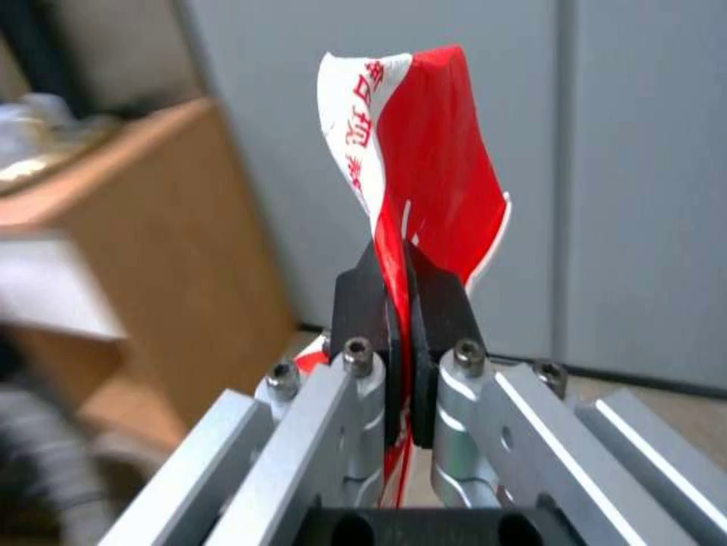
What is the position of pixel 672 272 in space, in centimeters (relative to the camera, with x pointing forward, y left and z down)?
(46.1, -38.5, 0.2)

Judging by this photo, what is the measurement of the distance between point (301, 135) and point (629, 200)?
0.481 metres

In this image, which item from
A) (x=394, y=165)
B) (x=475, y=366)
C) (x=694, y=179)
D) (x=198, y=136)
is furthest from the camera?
(x=198, y=136)

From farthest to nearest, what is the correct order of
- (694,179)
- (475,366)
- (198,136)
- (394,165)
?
(198,136) > (694,179) > (394,165) > (475,366)

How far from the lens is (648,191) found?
433 millimetres

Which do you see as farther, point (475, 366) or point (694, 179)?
point (694, 179)

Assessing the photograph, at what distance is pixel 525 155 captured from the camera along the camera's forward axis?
481 mm

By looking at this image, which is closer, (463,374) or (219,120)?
(463,374)

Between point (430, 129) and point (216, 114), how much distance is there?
58.8 cm

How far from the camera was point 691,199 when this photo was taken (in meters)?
0.418

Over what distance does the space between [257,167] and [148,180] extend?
22.0 centimetres

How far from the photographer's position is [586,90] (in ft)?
1.366

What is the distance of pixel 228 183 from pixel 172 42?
204mm

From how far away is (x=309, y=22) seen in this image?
0.540 metres

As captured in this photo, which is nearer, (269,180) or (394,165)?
(394,165)

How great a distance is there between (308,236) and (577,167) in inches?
18.43

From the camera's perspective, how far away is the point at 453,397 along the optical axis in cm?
9.0

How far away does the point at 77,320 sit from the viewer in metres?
0.535

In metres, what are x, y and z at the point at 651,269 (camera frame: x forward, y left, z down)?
(0.471, -0.367, -0.001)

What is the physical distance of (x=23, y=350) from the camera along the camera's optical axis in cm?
73.1

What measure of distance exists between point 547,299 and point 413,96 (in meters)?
0.513

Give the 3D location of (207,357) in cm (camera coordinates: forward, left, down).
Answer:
(61.3, 26.4, 10.8)

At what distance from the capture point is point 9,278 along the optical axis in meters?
0.573
